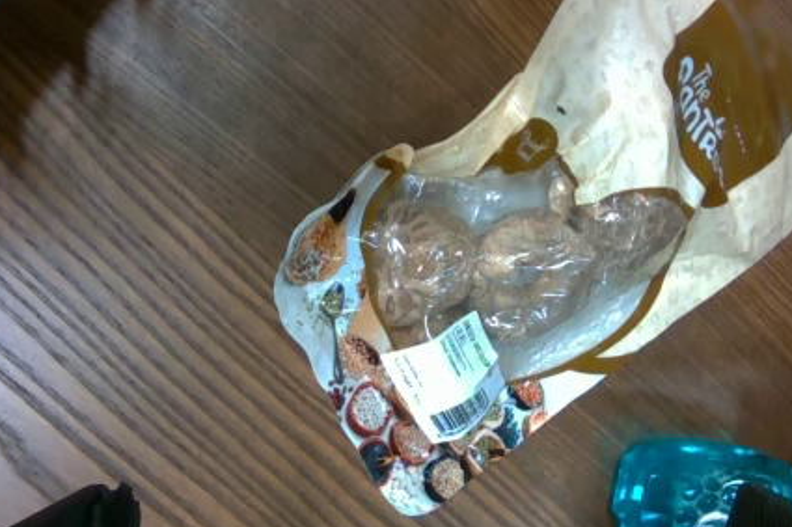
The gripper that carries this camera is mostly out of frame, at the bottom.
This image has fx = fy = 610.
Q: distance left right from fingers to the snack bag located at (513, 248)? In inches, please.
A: 1.2 inches to the right.
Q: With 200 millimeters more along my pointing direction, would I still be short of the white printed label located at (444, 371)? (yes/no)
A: No.
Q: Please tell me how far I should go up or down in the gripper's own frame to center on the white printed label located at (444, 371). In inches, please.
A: 1.7 inches down.
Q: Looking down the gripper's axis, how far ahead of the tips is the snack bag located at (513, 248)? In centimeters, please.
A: Approx. 12.6 centimeters.
